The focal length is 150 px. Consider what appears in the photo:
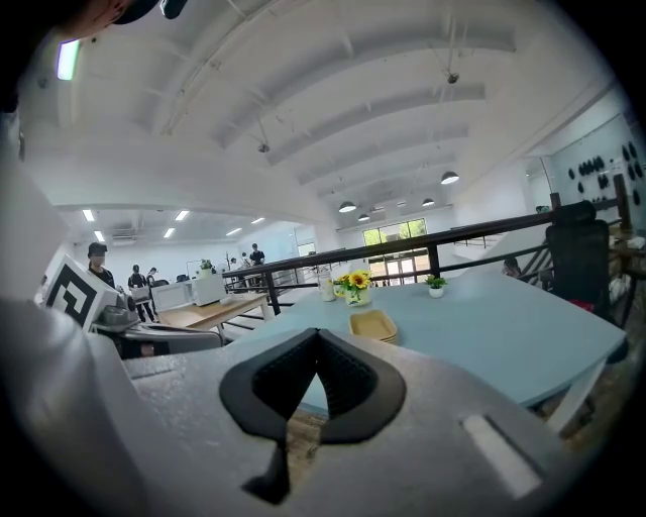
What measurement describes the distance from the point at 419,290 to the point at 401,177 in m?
5.551

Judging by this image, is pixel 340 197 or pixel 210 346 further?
pixel 340 197

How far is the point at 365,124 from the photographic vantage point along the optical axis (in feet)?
9.177

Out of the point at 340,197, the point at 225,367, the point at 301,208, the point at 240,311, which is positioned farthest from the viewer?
the point at 340,197

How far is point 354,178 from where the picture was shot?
484.2 centimetres

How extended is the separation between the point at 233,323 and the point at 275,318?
176.5cm

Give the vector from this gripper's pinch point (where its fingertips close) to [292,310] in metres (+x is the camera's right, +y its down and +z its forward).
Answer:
(-0.132, 0.251, 0.703)

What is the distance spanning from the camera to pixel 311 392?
0.855ft

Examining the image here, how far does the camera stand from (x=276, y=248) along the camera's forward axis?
594.6 cm

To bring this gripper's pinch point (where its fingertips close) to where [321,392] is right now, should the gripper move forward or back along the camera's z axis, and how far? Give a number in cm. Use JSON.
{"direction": "forward", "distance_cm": 15.1}

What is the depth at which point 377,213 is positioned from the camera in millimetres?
6212

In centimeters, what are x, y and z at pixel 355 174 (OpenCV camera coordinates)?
(125.9, -267.3, 462.8)

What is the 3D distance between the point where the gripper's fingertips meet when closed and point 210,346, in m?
0.110

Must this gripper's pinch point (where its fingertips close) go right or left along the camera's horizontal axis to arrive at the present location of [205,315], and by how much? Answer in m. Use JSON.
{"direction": "left", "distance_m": 0.796}

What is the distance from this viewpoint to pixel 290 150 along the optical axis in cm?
337.1

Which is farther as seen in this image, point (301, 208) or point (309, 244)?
point (309, 244)

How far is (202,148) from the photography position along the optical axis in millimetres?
2164

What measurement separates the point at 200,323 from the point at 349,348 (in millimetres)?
1138

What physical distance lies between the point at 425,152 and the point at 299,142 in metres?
3.651

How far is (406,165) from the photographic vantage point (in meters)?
4.115

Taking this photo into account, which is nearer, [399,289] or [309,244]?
[399,289]

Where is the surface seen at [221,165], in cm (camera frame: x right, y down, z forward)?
(-200.2, -188.5, 262.4)

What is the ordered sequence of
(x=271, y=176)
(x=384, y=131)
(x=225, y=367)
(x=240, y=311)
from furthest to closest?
(x=271, y=176), (x=384, y=131), (x=240, y=311), (x=225, y=367)

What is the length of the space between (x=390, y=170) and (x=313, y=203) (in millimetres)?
2941

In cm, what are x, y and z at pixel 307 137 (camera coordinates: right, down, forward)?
(-23.8, -275.8, 308.1)

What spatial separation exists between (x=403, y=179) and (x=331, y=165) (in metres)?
2.729

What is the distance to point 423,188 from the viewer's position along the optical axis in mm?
4913
